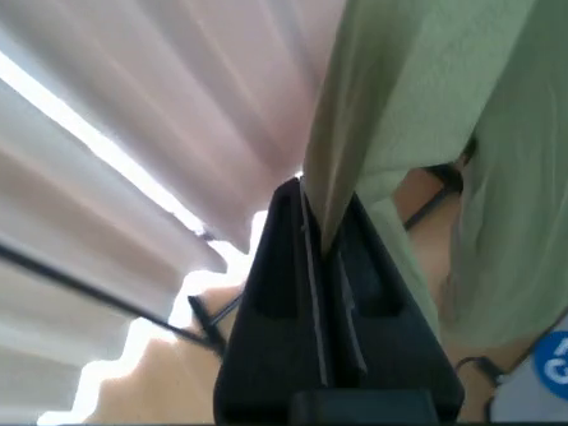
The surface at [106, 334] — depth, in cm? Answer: approx. 102.4 centimetres
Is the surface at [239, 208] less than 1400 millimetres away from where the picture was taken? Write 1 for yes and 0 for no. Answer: 1
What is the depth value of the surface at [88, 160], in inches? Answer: approx. 26.9 inches
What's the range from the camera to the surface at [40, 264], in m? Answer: approx. 0.558 metres
